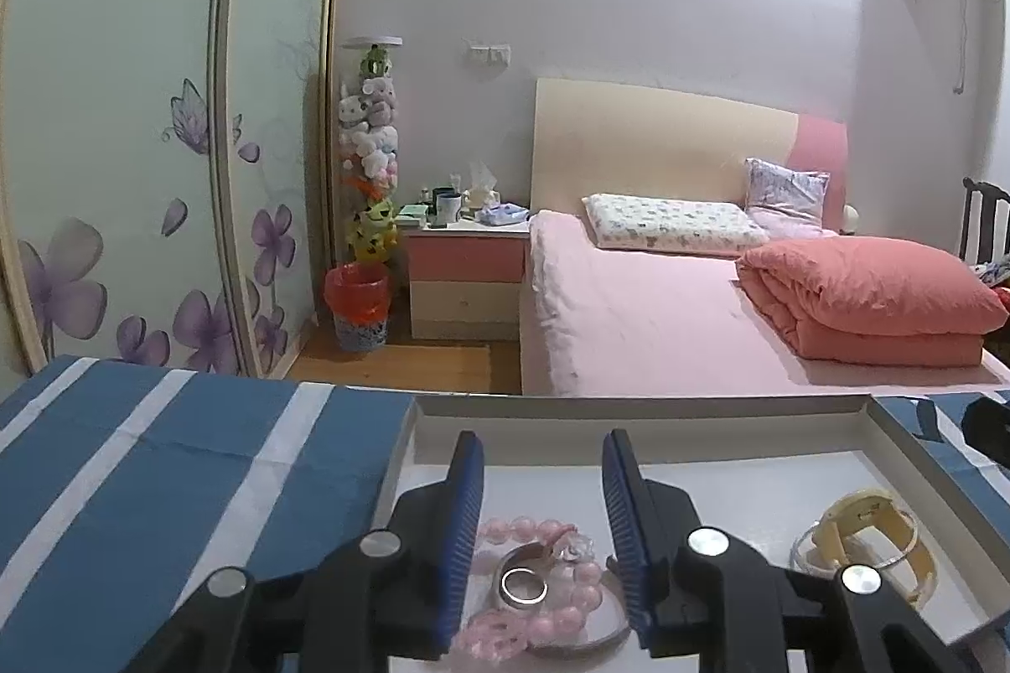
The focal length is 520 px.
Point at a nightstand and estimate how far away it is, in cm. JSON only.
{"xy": [468, 268], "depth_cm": 189.1}
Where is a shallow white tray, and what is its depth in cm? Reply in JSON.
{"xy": [761, 468], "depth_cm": 30.4}
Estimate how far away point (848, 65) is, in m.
1.953
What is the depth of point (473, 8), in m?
1.822
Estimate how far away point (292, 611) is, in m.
0.064
